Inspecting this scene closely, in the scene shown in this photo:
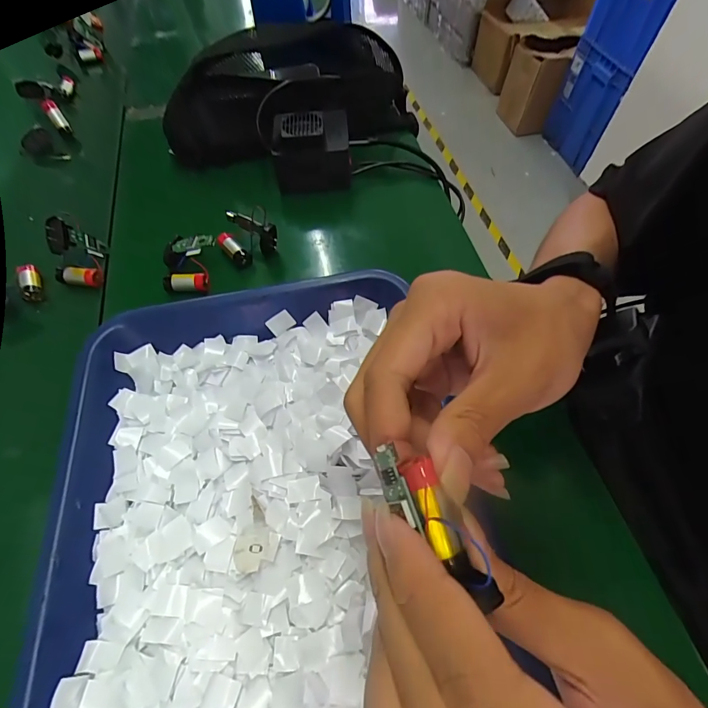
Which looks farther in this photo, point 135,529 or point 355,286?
point 355,286

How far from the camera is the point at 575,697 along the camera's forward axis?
0.11 m

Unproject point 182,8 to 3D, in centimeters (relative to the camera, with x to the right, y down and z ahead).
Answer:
(-39.8, -80.1, 89.5)

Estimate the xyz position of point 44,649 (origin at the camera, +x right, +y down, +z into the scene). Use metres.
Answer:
(-0.154, 0.147, 0.193)

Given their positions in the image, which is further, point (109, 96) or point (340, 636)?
point (109, 96)

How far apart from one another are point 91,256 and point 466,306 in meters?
0.37

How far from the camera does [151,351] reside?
306 millimetres

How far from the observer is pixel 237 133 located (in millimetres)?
431

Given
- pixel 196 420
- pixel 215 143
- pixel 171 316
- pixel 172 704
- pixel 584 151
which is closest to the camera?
pixel 172 704

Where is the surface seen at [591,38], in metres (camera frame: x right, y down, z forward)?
(0.928, -1.236, 1.512)

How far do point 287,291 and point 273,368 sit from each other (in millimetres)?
62

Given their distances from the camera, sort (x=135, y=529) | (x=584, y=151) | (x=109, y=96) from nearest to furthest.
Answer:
(x=135, y=529)
(x=109, y=96)
(x=584, y=151)

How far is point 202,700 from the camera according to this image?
7.59 inches

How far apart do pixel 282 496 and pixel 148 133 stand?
550 millimetres

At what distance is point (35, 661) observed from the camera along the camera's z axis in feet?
0.62

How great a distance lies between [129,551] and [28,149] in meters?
0.50

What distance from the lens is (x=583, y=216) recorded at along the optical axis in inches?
11.79

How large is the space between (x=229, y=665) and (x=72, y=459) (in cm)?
15.3

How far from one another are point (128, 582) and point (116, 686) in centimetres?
4.7

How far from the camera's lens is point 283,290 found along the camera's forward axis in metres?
0.30

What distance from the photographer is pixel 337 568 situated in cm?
22.2

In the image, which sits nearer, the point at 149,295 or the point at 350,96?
the point at 350,96

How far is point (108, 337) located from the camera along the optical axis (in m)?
0.29
